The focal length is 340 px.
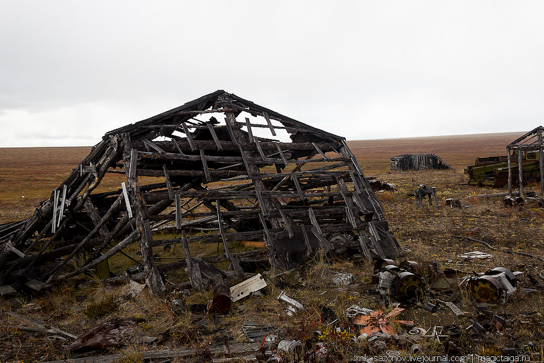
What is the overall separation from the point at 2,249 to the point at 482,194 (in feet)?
69.7

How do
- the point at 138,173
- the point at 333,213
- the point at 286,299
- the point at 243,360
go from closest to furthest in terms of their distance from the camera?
the point at 243,360, the point at 286,299, the point at 138,173, the point at 333,213

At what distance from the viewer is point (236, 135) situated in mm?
9195

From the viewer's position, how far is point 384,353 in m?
4.46

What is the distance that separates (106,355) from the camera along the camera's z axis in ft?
15.8

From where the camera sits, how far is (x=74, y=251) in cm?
812

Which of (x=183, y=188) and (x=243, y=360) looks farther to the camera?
(x=183, y=188)

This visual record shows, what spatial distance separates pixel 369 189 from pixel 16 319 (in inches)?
344

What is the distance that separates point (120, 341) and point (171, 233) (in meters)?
8.11

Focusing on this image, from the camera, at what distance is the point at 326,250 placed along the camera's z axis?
326 inches

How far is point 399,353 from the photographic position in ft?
14.4

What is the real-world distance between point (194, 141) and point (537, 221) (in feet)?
40.8

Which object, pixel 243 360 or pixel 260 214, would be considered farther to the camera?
pixel 260 214

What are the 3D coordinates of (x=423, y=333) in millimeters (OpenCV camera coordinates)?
(2169, 2177, 4824)

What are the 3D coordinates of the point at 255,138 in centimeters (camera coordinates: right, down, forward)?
(-46, -118, 933)

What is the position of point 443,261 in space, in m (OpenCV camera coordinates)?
(4.30, 1.99, 8.42)

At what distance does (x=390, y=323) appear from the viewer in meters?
5.11

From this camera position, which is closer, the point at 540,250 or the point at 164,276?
the point at 164,276

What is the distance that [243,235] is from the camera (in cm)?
787

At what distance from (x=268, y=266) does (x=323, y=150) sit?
165 inches

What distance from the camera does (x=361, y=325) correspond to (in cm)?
521

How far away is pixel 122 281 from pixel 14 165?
7843 cm

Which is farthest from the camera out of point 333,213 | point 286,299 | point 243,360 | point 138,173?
point 333,213
